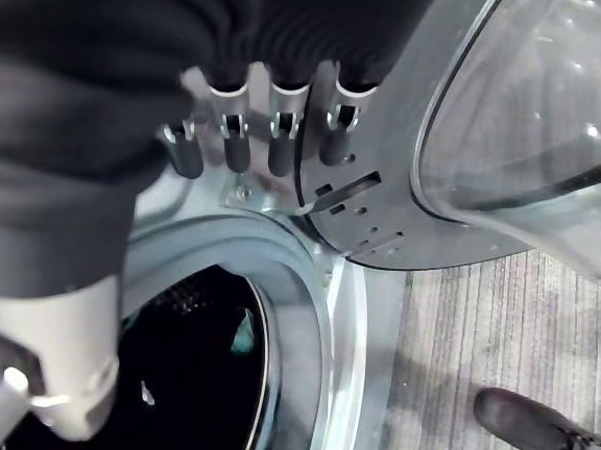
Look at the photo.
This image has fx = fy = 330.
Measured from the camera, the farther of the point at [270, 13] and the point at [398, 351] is the point at [398, 351].
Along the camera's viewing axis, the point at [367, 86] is 4.0in out.
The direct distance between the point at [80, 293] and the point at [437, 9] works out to 6.0in.
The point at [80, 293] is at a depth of 2.6in.
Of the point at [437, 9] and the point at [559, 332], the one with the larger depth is the point at [559, 332].
